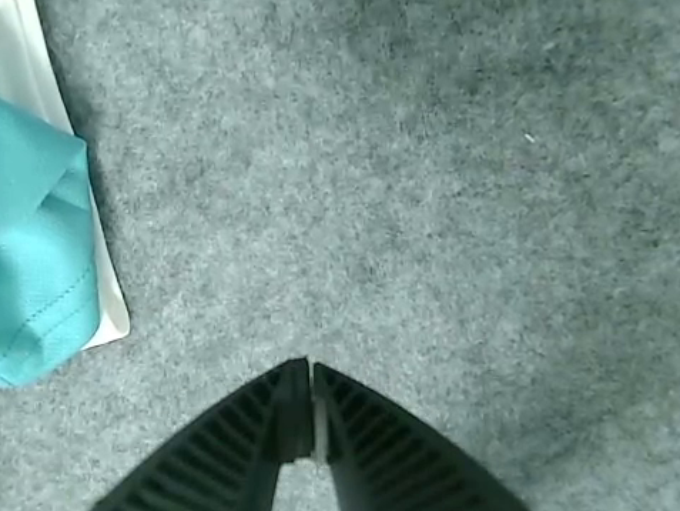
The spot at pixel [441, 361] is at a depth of 0.224 meters.
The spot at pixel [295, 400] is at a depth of 0.121 meters.
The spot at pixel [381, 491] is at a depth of 0.094 meters.
